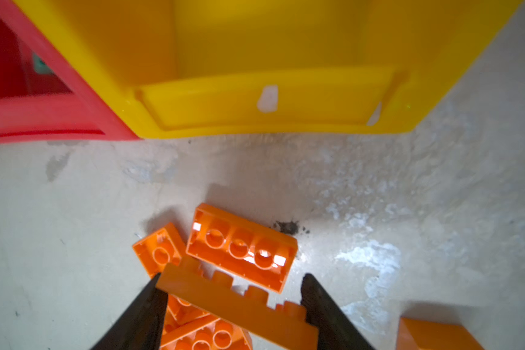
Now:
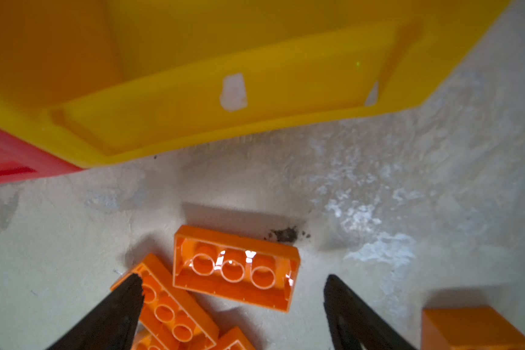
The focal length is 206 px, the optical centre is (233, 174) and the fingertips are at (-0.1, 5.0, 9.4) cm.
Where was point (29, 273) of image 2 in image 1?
[62, 223]
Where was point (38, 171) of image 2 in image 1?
[106, 134]
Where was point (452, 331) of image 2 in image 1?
[423, 338]
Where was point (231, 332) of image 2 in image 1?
[228, 302]
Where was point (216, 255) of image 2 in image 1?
[227, 233]
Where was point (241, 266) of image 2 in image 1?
[246, 247]
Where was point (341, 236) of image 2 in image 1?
[336, 237]
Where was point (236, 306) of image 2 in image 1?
[237, 280]
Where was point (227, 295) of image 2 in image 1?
[230, 268]
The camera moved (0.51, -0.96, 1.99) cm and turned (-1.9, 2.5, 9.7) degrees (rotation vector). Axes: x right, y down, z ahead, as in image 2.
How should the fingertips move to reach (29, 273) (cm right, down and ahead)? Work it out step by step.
Match in image 1: (62, 223)
Lens distortion: small
Without the rotation = (62, 223) rotated by (1.9, -2.5, -9.7) degrees = (59, 247)
Parallax in x = 59 - 29 = 30 px
Pixels from centre = 59 - 233 = -174 px
Depth = (focal length · move right - pixels from centre · move ahead) / parallax = (206 · 0.51 - (-174) · 1.99) / 30 = (105.06 - (-346.26)) / 30 = 451.32 / 30 = 15.0 cm
Right of the camera ≈ -14.9 cm
Down from the camera ≈ 6.8 cm
From the fingertips = (right, down, depth) - fingertips = (-14.9, 6.8, 15.0) - (-0.1, 5.0, 9.4) = (-14.8, 1.8, 5.6) cm
Between the fingers? no
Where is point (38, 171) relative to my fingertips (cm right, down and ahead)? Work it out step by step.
Match in image 1: (106, 134)
Lens distortion: small
Without the rotation = (106, 134) rotated by (1.9, -2.5, -9.7) degrees = (87, 149)
Parallax in x = 87 - 38 = 49 px
Pixels from centre = 87 - 233 = -146 px
Depth = (focal length · move right - pixels from centre · move ahead) / parallax = (206 · 0.51 - (-146) · 1.99) / 49 = (105.06 - (-290.54)) / 49 = 395.6 / 49 = 8.1 cm
Right of the camera = (x - centre x) · depth / focal length = (38 - 233) · 8.1 / 206 = -7.7 cm
Down from the camera = (y - centre y) · depth / focal length = (171 - 174) · 8.1 / 206 = -0.1 cm
From the fingertips = (right, down, depth) - fingertips = (-7.7, -0.1, 8.1) - (-0.1, 5.0, 9.4) = (-7.6, -5.1, -1.3) cm
Between the fingers? no
